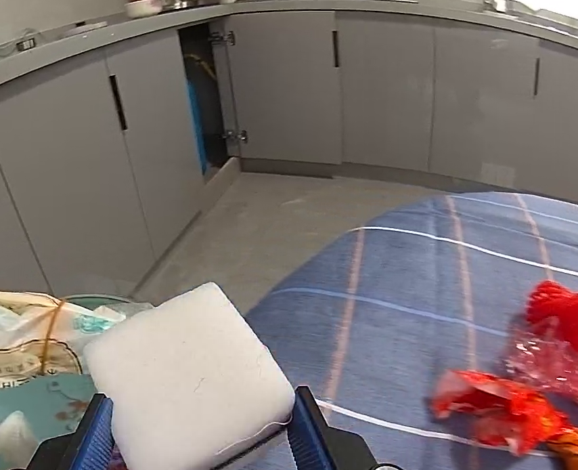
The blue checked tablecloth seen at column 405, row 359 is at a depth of 0.242 m.
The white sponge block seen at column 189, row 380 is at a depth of 0.113 m.
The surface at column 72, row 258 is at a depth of 0.856 m.
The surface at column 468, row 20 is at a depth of 1.328 m.
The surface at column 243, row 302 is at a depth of 1.197 m.
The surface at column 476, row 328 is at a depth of 0.268 m.
